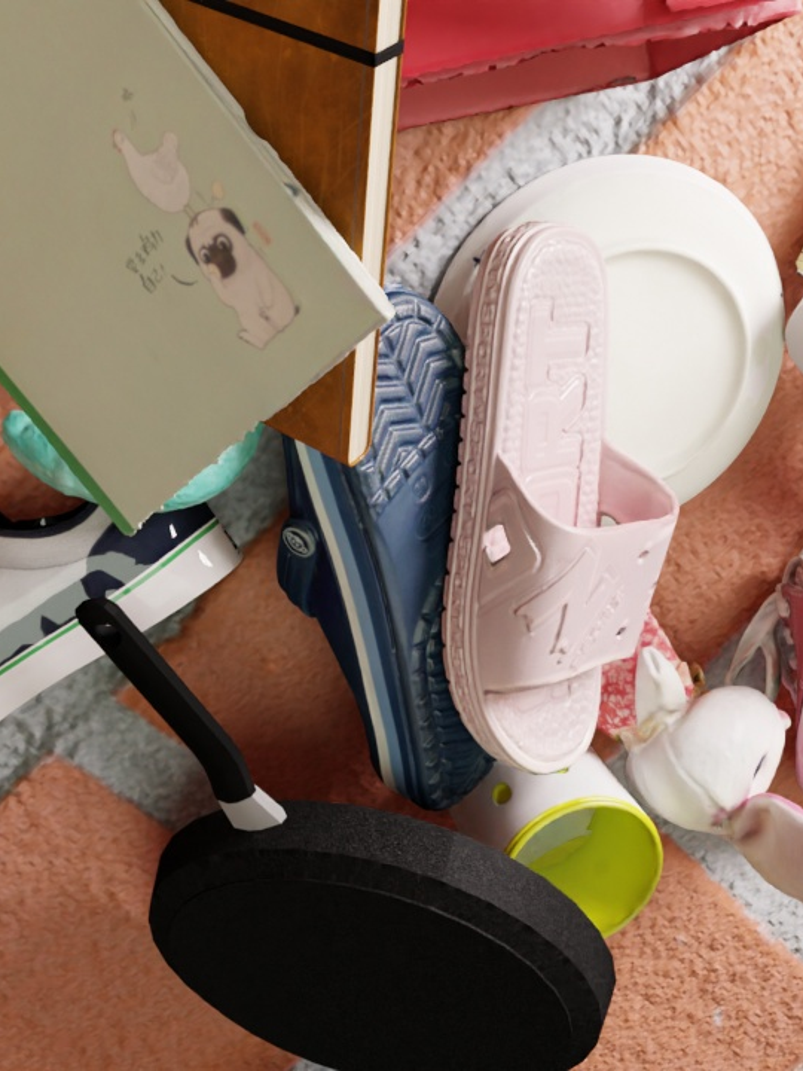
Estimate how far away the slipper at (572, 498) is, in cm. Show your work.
Edge pixels: (583, 233), (538, 773)
Physical span across the view ≈ 22.5 cm
Span in pixels = √((583 − 538)² + (773 − 233)²) = 542 px
Focal length ≈ 1360 px
Distance from the camera = focal length × physical span / span in pixels = 1360 × 22.5 / 542 = 56.5 cm
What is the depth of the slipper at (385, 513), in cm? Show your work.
Edge pixels: (391, 283), (428, 810)
Physical span across the view ≈ 23.5 cm
Span in pixels = √((428 − 391)² + (810 − 283)²) = 528 px
Distance from the camera = focal length × physical span / span in pixels = 1360 × 23.5 / 528 = 60.5 cm
